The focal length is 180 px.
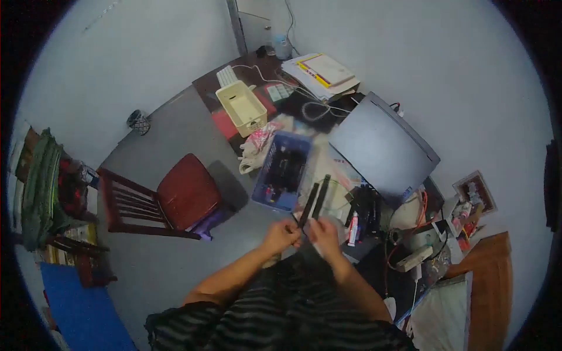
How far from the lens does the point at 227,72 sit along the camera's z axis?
0.892 meters

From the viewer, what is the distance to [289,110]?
0.751 meters

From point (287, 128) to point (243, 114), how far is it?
0.683 feet

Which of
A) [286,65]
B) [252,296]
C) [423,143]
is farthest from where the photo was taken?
[286,65]

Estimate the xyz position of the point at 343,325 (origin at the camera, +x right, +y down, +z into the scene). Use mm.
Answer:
(93, 216, 205)

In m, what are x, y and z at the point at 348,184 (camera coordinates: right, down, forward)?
(0.226, -0.004, 0.605)

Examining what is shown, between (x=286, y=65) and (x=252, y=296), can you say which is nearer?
(x=252, y=296)

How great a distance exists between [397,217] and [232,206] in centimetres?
128.2

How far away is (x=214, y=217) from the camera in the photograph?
1275mm

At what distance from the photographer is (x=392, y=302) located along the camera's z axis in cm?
43.8

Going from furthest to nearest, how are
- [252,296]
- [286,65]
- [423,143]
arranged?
[286,65], [423,143], [252,296]

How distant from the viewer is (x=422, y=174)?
48.3 cm

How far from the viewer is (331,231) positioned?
16.82 inches

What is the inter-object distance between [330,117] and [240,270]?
0.636 metres

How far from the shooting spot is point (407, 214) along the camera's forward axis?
0.545 m

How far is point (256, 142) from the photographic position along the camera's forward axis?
645 mm

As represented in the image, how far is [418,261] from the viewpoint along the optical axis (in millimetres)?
457

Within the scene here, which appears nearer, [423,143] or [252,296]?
[252,296]

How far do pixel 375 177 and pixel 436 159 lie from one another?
0.824 ft

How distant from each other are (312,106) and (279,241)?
0.564 meters

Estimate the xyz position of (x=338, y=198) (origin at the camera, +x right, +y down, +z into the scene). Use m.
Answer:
(0.185, 0.045, 0.596)

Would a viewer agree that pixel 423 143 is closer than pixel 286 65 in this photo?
Yes

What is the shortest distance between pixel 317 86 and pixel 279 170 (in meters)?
0.418
